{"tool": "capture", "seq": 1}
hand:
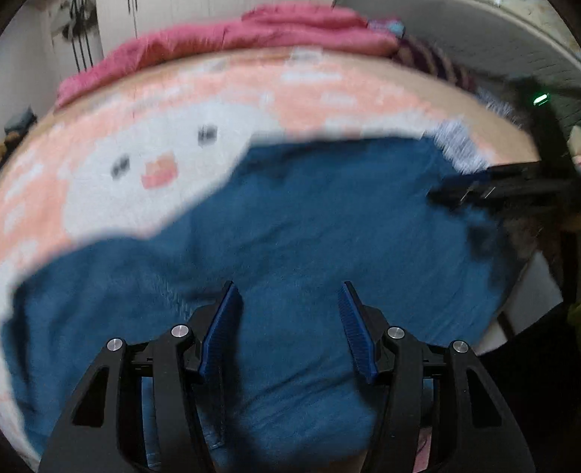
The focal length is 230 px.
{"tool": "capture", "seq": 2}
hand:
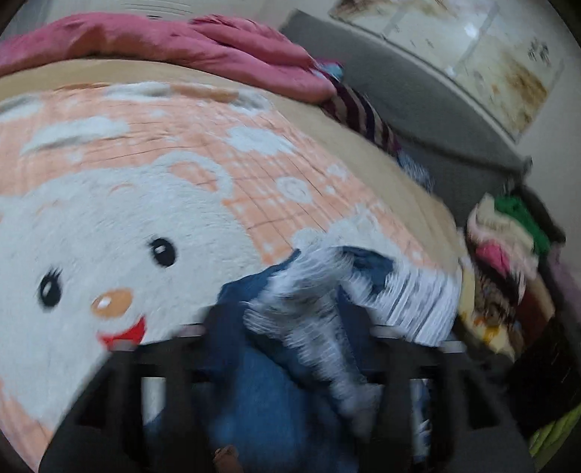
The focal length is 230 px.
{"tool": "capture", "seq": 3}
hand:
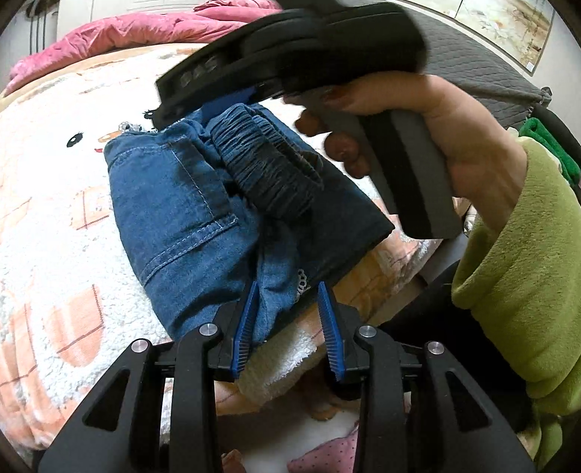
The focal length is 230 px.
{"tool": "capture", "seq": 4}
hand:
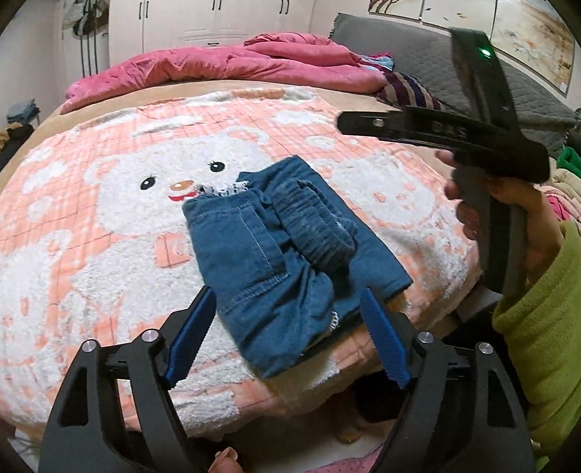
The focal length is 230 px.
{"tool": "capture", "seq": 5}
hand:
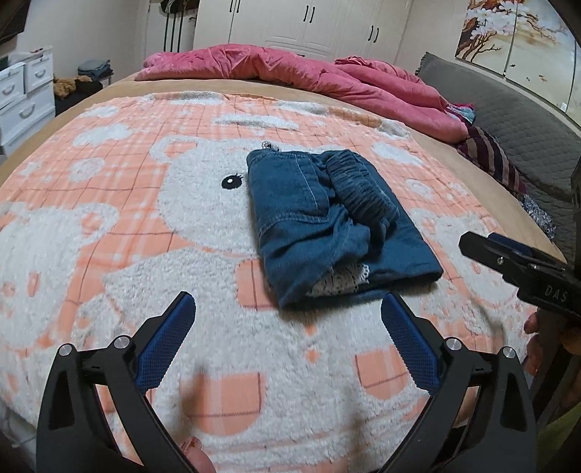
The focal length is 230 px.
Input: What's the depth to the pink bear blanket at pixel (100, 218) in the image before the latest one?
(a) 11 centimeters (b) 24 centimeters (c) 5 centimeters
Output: b
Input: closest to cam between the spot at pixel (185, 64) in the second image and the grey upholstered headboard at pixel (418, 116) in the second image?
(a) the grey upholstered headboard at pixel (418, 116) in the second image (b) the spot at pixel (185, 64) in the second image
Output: b
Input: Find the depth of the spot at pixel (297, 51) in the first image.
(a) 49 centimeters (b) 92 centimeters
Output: a
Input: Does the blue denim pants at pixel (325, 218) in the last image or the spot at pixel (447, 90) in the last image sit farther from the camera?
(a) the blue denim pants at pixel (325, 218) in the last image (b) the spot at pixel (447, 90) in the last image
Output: b
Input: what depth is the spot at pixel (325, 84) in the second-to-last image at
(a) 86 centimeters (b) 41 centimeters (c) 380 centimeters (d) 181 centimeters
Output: a
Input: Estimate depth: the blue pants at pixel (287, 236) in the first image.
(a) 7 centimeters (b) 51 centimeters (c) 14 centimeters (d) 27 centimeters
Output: c
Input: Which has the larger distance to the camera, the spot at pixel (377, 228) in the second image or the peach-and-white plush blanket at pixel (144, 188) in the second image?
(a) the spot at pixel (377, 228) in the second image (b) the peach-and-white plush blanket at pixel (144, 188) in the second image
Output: a
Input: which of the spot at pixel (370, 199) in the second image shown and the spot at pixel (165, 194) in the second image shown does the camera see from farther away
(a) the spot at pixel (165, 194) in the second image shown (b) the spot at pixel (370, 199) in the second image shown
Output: b
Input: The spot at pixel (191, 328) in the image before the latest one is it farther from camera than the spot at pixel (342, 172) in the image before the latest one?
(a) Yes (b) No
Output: b
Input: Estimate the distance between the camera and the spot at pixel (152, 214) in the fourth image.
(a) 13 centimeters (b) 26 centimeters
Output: b
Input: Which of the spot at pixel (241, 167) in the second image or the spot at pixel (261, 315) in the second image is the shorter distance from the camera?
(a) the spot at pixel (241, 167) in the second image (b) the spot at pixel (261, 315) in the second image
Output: b
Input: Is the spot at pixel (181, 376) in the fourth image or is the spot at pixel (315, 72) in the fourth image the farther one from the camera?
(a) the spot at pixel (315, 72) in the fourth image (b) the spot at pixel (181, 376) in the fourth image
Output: a
